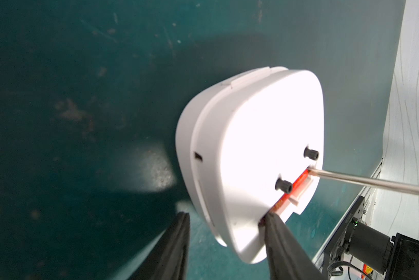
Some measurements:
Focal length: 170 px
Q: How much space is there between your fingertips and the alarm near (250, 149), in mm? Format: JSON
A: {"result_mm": 48}
